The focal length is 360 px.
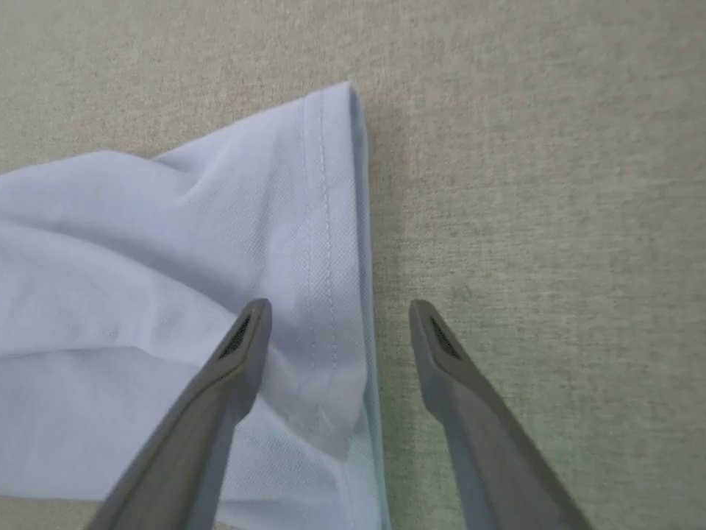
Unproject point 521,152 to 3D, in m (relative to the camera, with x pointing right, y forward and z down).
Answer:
(0.060, 0.129, -0.040)

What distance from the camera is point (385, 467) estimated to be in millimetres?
127

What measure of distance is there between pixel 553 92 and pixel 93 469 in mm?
238

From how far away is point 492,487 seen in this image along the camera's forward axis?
0.06 m

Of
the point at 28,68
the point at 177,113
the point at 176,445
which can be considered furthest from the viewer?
the point at 28,68

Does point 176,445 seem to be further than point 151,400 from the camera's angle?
No

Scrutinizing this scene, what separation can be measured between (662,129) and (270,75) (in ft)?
0.50

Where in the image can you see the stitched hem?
(332, 221)

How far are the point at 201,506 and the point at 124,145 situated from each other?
0.589 ft

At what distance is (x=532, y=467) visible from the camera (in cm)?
6.3

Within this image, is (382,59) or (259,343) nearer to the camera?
(259,343)

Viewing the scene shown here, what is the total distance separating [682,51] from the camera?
0.12 m

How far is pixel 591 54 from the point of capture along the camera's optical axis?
0.425 ft

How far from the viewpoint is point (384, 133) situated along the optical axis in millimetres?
143

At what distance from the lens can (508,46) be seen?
138mm

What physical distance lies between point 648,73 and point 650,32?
0.02 meters

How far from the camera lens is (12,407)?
0.539 feet

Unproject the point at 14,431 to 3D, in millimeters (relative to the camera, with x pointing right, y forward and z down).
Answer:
(-164, 164, 81)
